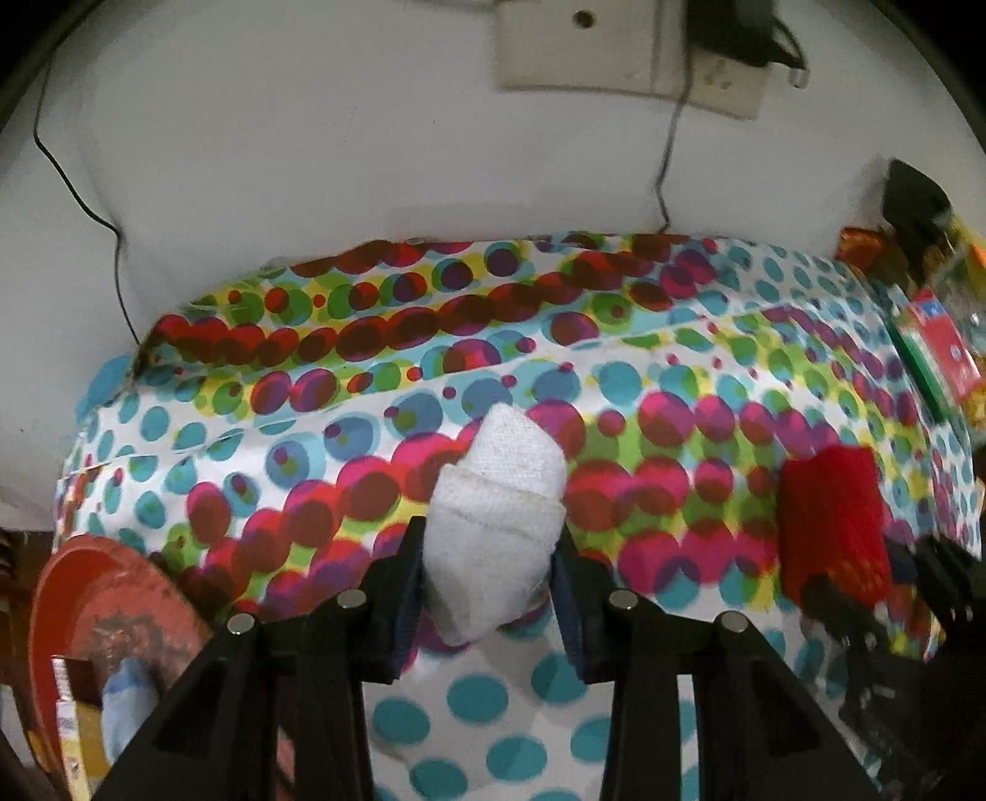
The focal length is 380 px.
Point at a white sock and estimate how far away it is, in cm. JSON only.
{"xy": [494, 512], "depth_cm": 9.5}
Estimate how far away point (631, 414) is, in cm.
17.7
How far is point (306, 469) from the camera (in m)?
0.17
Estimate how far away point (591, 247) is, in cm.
22.4
